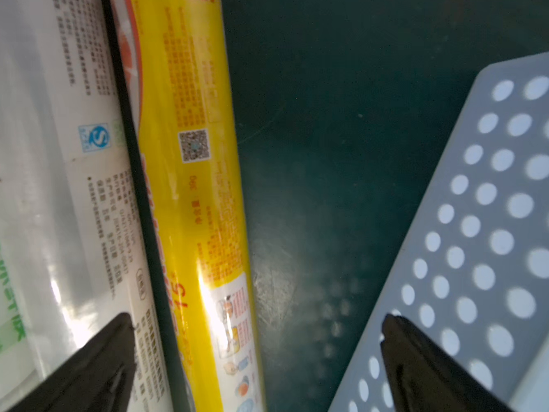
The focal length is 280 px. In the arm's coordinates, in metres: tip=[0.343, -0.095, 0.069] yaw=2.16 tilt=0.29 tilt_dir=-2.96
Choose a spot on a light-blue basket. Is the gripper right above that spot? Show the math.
Light-blue basket: at (511, 235)
Where the gripper would land: (255, 280)
Gap right in the image ≈ 0.099 m
Gap up in the image ≈ 0.025 m
Image right, in the arm's axes = (cos(yaw), sin(yaw)) = (cos(2.16), sin(2.16)) = (-0.556, 0.831)
Image up, in the arm's axes = (-sin(yaw), cos(yaw)) = (-0.831, -0.556)
Move = gap right × image right + gap up × image up = 0.099 × (-0.556, 0.831) + 0.025 × (-0.831, -0.556) = (-0.076, 0.068) m
New position = tip + move = (0.343, -0.095) + (-0.076, 0.068) = (0.267, -0.027) m
Distance to move = √((-0.076)² + 0.068²) = 0.102 m
Lined up (within 0.02 m)? 0.102 ≥ 0.02, so no
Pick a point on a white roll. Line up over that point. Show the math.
White roll: at (42, 158)
Where the gripper would land: (255, 280)
Gap right in the image ≈ -0.069 m
Gap up in the image ≈ 0.057 m
Image right, in the arm's axes = (cos(yaw), sin(yaw)) = (cos(2.16), sin(2.16)) = (-0.556, 0.831)
Image up, in the arm's axes = (-sin(yaw), cos(yaw)) = (-0.831, -0.556)
Move = gap right × image right + gap up × image up = -0.069 × (-0.556, 0.831) + 0.057 × (-0.831, -0.556) = (-0.009, -0.089) m
New position = tip + move = (0.343, -0.095) + (-0.009, -0.089) = (0.334, -0.184) m
Distance to move = √((-0.009)² + (-0.089)²) = 0.089 m
Lined up already (within 0.02 m)? 0.089 ≥ 0.02, so no
